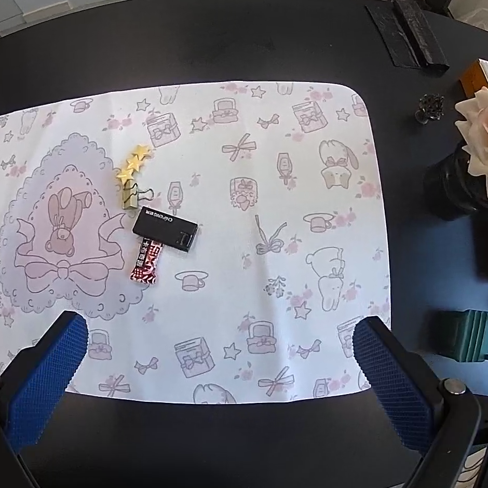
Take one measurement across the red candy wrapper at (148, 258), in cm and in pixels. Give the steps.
Actual span ~ 4.8 cm
Edges: (141, 281), (155, 240)
Span in the image = sqrt((155 - 141)**2 + (281 - 240)**2) = 43 px
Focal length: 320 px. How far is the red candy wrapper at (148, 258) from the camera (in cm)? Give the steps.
Depth = focal length * actual span / span in the image = 320 * 4.8 / 43 = 35.7 cm
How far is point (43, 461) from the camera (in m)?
0.313
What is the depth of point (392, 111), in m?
0.378
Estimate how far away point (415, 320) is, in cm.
33.0
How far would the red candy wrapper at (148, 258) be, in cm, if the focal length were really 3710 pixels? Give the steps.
Depth = focal length * actual span / span in the image = 3710 * 4.8 / 43 = 414.1 cm
